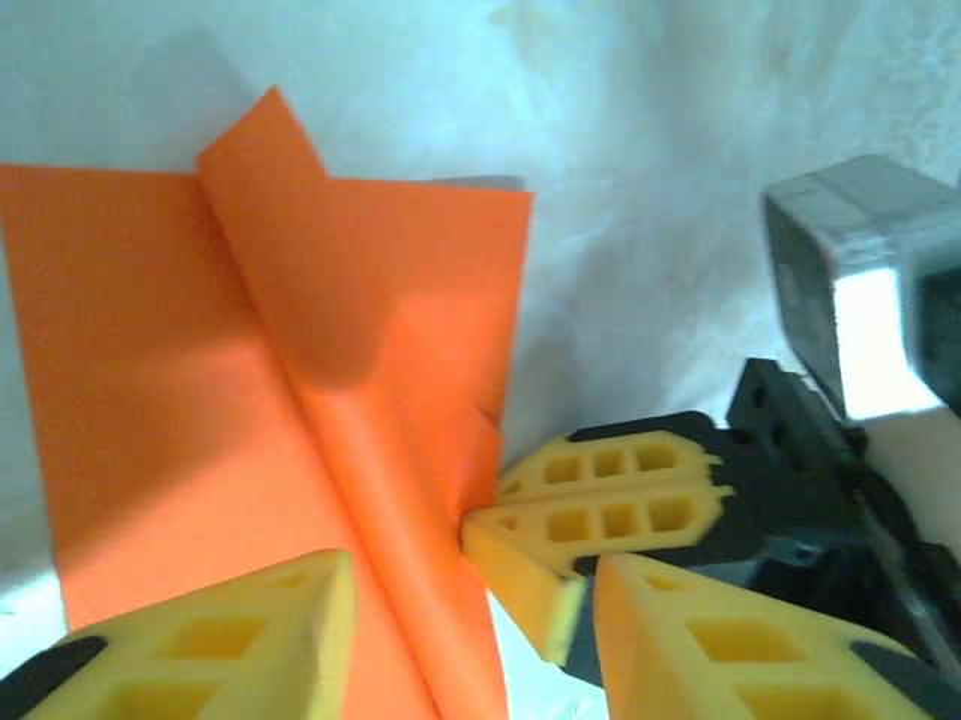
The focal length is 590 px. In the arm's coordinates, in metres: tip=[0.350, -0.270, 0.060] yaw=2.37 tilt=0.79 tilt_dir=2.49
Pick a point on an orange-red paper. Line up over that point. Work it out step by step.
Orange-red paper: at (265, 341)
Spot straight below the gripper: (350, 492)
Offset right in the image ≈ -0.010 m
Offset up in the image ≈ 0.032 m
Image right, in the arm's axes = (cos(yaw), sin(yaw)) = (cos(2.37), sin(2.37)) = (-0.717, 0.697)
Image up, in the arm's axes = (-sin(yaw), cos(yaw)) = (-0.697, -0.717)
Move = offset right × image right + offset up × image up = -0.010 × (-0.717, 0.697) + 0.032 × (-0.697, -0.717) = (-0.015, -0.030) m
Target = tip + move = (0.350, -0.270) + (-0.015, -0.030) = (0.335, -0.300) m
Distance to move = √((-0.015)² + (-0.030)²) = 0.034 m
Lined up before moving (within 0.02 m)? 0.034 ≥ 0.02, so no
